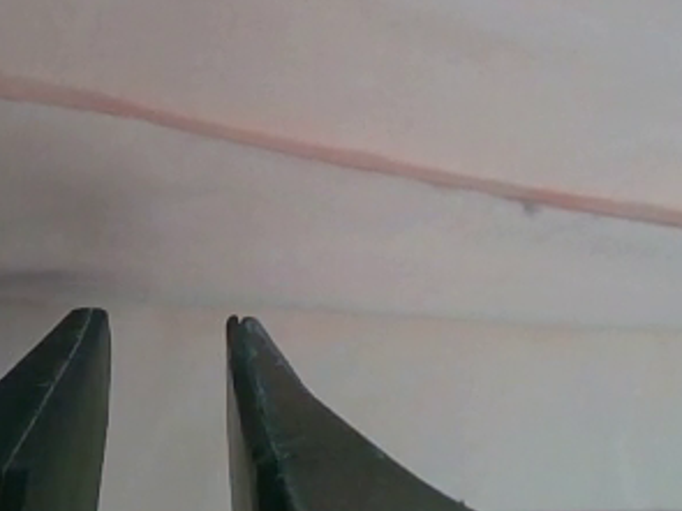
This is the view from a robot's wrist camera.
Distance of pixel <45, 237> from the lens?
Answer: 17.4 centimeters, roughly.
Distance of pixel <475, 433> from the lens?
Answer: 25.9 centimeters, roughly.
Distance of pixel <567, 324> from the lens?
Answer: 26.7 centimeters, roughly.
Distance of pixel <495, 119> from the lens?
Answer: 23.1 centimeters, roughly.
